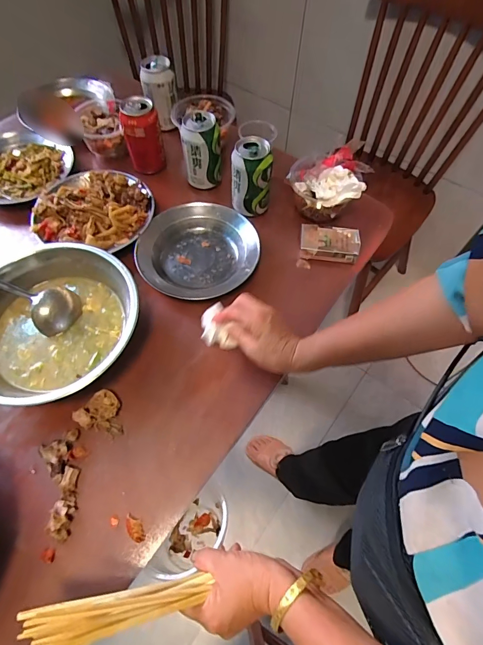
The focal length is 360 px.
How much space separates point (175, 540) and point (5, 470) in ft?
0.735

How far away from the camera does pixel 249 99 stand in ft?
4.865

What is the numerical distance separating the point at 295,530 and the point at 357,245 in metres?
0.901

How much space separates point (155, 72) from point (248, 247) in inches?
15.38

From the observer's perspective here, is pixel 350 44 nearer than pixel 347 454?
No

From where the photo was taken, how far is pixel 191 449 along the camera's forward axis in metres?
0.438

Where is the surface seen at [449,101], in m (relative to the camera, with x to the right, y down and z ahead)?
(0.598, -0.634, 1.024)

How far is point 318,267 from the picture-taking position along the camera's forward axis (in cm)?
58.3

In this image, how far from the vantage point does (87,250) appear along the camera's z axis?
0.507m

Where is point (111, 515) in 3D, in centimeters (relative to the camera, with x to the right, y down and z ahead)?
(-14.8, 22.0, 40.7)

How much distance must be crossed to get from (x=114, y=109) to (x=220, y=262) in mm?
393

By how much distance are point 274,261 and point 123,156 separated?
388 millimetres

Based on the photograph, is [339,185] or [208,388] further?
[339,185]

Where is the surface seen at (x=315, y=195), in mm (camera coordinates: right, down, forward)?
(121, -206, 579)

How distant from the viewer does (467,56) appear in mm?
965

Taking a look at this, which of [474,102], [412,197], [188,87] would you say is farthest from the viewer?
[188,87]

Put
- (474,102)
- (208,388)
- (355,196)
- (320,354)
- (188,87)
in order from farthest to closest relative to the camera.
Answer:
(188,87)
(474,102)
(355,196)
(208,388)
(320,354)

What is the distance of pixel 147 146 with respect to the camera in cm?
63.0

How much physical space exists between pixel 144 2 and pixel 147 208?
1.097 meters

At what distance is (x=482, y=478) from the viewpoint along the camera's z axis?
0.659 feet

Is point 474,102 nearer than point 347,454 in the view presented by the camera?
No

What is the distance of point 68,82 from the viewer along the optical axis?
765 mm

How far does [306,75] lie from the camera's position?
4.373ft
